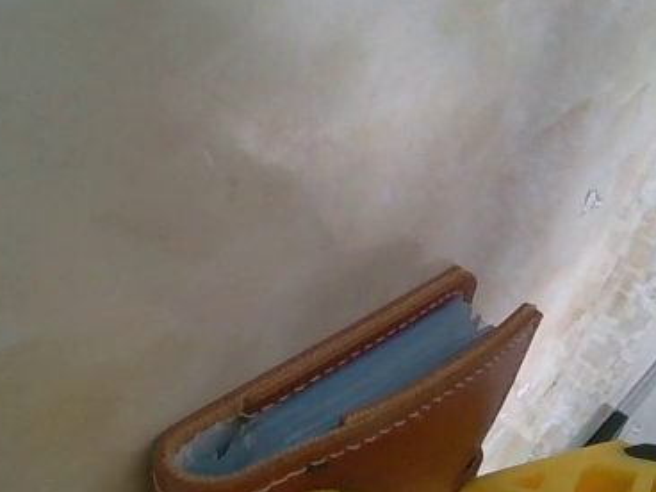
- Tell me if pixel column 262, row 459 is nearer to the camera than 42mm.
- no
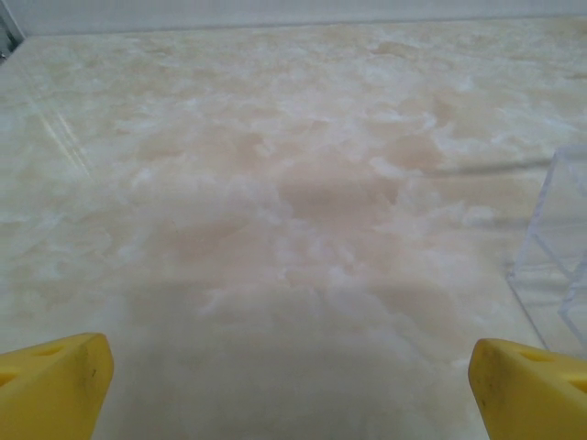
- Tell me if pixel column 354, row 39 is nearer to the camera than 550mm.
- yes
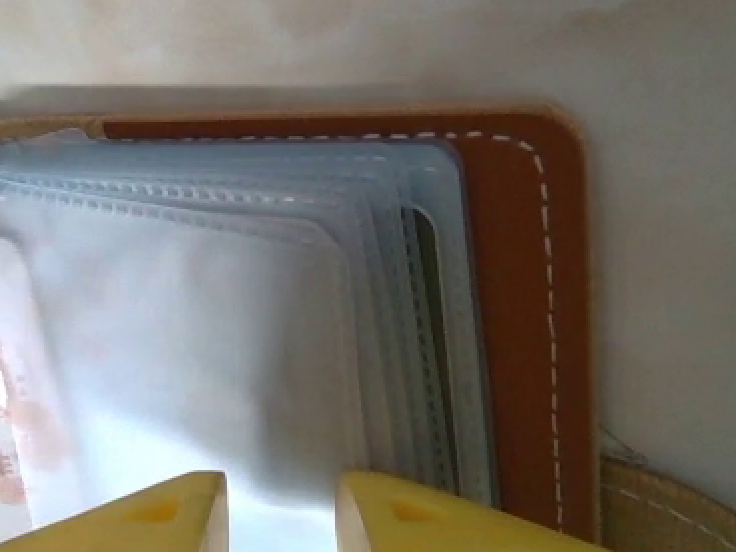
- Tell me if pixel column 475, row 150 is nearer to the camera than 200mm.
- yes
